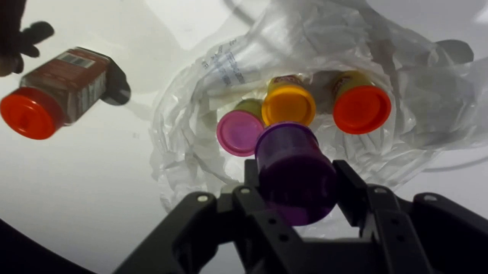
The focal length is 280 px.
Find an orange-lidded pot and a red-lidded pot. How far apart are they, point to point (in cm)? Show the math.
Orange-lidded pot: at (288, 105), depth ≈ 26.3 cm
Red-lidded pot: at (362, 110), depth ≈ 26.1 cm
Difference across the image ≈ 6.8 cm
Depth difference = 26.3 - 26.1 = 0.2 cm
Distance = sqrt(difference across the image^2 + depth difference^2) = sqrt(6.8^2 + 0.2^2) = 6.8 cm
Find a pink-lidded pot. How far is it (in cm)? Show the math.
Position in the image: (241, 135)
Edge pixels: (229, 152), (253, 98)
Span in pixels = sqrt((253 - 229)^2 + (152 - 98)^2) = 59 px
Real span ≈ 6.2 cm
Depth = focal length * real span / span in pixels = 280 * 6.2 / 59 = 29.4 cm
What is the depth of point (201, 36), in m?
0.28
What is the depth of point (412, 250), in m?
0.08
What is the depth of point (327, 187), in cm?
14.9
